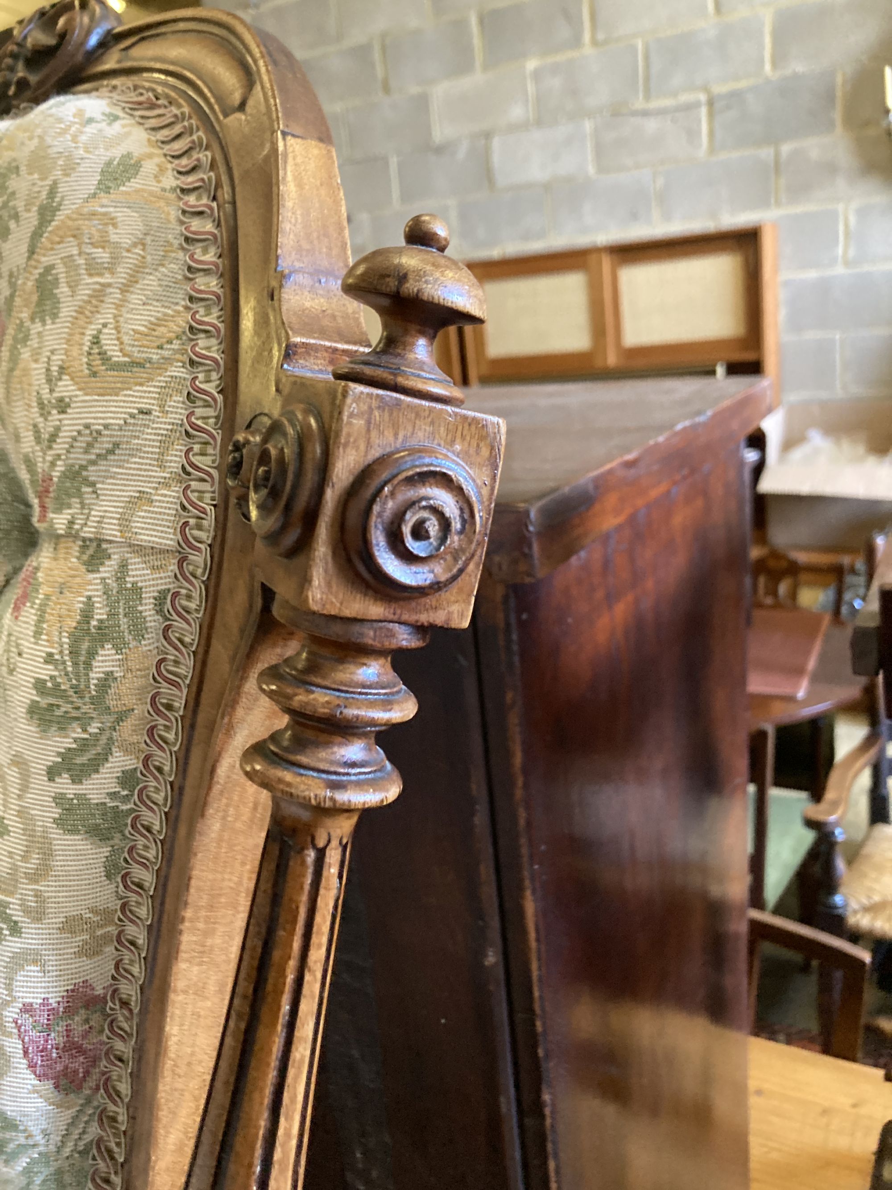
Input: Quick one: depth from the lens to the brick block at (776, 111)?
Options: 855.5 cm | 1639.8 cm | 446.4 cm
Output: 446.4 cm
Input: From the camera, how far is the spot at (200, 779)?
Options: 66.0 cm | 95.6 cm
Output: 95.6 cm
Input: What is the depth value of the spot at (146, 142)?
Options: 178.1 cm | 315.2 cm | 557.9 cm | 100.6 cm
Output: 100.6 cm
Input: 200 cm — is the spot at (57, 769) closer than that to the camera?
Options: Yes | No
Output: Yes
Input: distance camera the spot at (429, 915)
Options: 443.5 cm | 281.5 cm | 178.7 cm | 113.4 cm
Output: 113.4 cm
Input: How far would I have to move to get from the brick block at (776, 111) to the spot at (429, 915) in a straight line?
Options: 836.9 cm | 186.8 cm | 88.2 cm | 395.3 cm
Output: 395.3 cm
